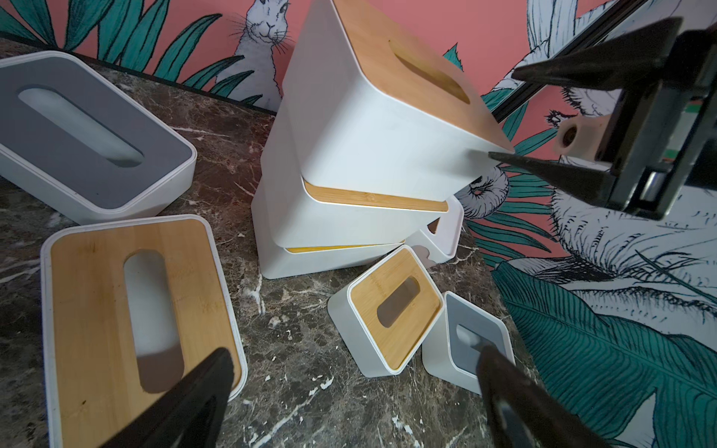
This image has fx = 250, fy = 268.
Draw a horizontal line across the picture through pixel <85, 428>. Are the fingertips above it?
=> Yes.
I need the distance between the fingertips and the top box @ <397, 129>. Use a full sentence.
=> The gap between the jaw tips and the top box @ <397, 129> is about 14.0 cm.
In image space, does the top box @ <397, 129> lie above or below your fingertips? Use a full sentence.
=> In the photo, the top box @ <397, 129> is above the fingertips.
